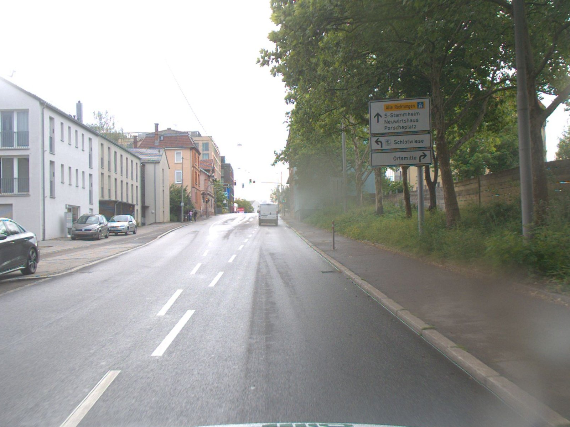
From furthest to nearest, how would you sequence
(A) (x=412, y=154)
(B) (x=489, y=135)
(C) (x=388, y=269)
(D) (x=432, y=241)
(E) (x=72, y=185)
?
1. (E) (x=72, y=185)
2. (B) (x=489, y=135)
3. (A) (x=412, y=154)
4. (D) (x=432, y=241)
5. (C) (x=388, y=269)

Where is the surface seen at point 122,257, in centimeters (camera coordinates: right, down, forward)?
(-574, 146, 2019)

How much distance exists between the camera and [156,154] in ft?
252

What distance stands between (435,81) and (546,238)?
12.3m

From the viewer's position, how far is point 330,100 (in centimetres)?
2294

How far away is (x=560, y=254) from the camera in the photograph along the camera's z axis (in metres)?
11.3

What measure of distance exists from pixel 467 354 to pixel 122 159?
6096cm

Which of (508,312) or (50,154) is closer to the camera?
(508,312)

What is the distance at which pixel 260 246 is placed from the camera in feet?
83.7

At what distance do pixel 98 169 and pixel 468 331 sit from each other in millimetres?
44168

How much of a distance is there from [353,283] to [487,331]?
5.68 meters

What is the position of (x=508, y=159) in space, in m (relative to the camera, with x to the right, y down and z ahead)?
(25.71, -5.93, 66.33)

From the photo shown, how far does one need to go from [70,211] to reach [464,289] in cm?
3562

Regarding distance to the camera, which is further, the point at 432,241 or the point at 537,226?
the point at 432,241

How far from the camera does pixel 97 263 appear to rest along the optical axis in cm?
1759

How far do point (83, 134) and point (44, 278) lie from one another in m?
32.5

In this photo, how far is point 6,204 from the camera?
34869 millimetres

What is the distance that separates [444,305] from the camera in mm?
8761

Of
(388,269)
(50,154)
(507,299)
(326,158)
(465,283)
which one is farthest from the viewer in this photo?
(326,158)

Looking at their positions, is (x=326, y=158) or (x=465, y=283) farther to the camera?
(x=326, y=158)

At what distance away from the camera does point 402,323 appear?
26.4 ft

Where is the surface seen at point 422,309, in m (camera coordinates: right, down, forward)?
(2.06, 1.36, 8.66)

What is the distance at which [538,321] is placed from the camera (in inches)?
289
